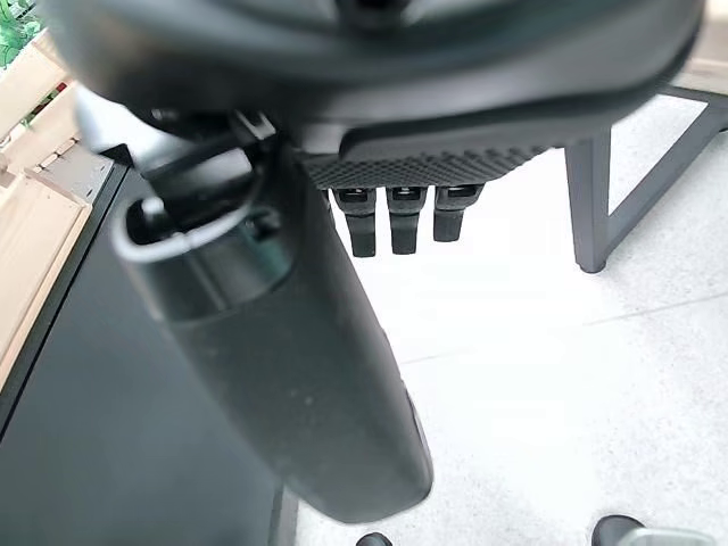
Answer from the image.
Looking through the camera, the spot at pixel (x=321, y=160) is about 7.1 cm away.
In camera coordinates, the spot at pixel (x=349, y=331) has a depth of 6.6 cm.
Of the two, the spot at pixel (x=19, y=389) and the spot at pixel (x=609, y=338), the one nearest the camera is the spot at pixel (x=19, y=389).
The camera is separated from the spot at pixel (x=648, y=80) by 4.8 cm.
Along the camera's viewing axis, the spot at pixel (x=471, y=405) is 51.7 cm out.
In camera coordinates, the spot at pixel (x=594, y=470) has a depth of 42.7 cm.
